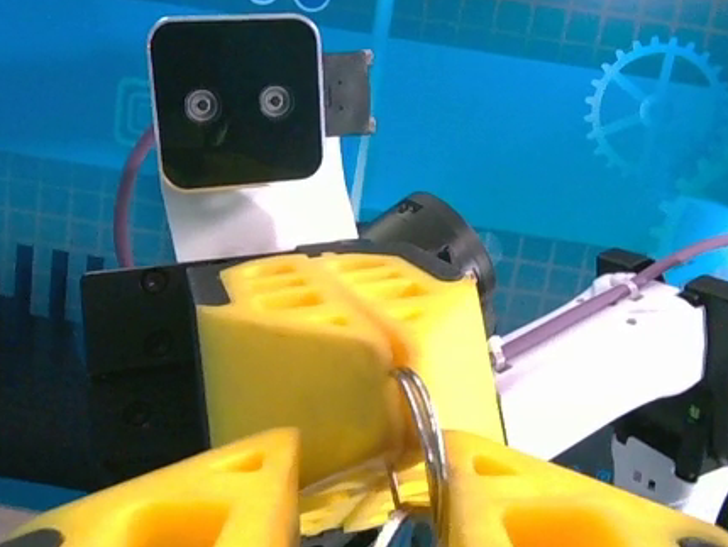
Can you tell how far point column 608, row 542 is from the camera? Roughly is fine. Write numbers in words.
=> Seventy-one millimetres.
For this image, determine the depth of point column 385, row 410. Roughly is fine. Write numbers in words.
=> Eighty-eight millimetres.
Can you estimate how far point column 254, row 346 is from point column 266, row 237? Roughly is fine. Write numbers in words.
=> Eighty-six millimetres.
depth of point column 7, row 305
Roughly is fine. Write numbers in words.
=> Seven hundred eighty-six millimetres.
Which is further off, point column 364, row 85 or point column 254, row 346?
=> Point column 364, row 85.
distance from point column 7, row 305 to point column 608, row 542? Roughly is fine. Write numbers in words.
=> Eight hundred forty-seven millimetres.
